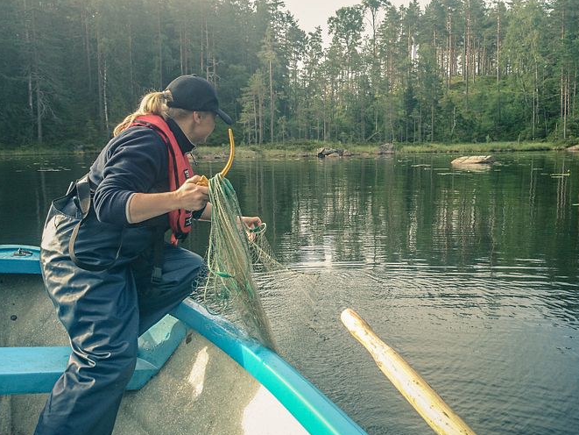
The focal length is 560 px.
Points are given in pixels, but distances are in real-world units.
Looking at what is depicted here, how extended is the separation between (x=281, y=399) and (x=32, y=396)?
1979 millimetres

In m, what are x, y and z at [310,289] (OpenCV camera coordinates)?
(0.29, 0.98, 7.62)

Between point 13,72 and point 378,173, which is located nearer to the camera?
point 378,173

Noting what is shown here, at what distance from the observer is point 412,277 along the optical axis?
325 inches

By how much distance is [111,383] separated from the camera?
2487 millimetres

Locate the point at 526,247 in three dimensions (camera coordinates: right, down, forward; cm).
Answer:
(421, 54, 1004)

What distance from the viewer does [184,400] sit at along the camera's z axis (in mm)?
3017

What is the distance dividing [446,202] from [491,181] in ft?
24.4

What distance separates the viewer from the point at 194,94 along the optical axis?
282cm

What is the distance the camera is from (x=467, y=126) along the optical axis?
65.6 m

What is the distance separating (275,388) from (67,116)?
56424 mm

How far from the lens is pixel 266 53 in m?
63.5

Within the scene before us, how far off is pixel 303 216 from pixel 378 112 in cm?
5749

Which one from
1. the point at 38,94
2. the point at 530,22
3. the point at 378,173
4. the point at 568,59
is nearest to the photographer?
the point at 378,173

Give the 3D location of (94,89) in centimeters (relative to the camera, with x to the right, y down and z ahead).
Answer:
(-2022, -1319, 5771)

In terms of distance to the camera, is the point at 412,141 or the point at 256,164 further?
the point at 412,141

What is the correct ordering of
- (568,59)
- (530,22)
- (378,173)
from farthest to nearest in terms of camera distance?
(530,22), (568,59), (378,173)

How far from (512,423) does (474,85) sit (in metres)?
78.1

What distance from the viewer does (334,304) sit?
7.06 m

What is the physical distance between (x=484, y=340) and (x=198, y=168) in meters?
27.9

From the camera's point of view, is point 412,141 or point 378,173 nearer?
point 378,173

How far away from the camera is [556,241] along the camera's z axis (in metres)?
10.5

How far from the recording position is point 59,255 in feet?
8.55
